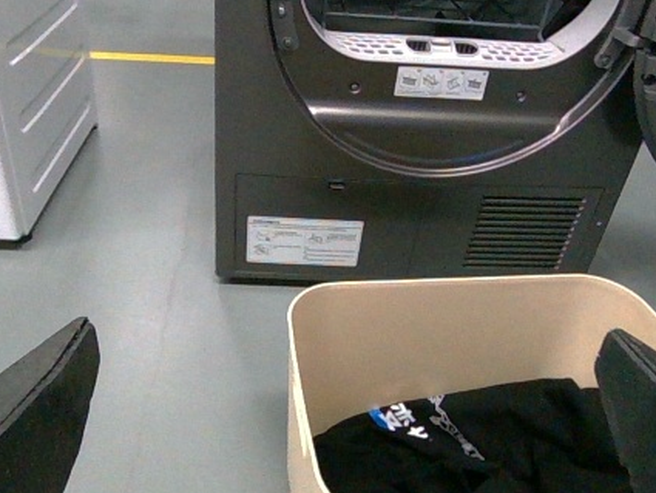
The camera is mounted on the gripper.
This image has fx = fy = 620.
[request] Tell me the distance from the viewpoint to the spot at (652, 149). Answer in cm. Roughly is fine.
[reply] about 84 cm
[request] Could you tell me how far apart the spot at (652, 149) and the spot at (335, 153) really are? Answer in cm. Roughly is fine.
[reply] about 42 cm
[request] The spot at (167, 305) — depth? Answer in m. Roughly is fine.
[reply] about 0.93 m
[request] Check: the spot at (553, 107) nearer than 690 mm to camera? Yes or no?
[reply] no
